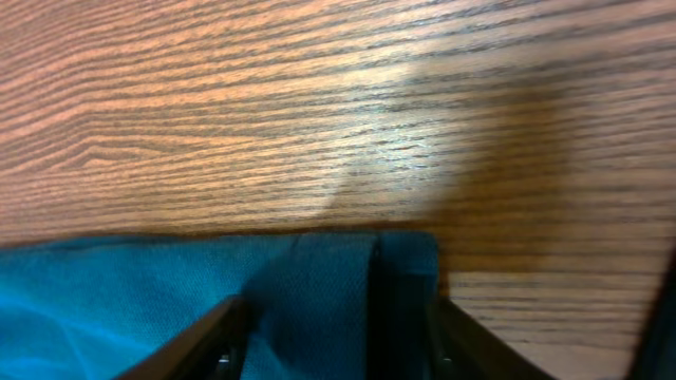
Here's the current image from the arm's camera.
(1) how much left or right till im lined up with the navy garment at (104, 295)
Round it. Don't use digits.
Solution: Left by nine centimetres.
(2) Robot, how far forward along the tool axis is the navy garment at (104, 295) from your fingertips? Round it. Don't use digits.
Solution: Three centimetres.
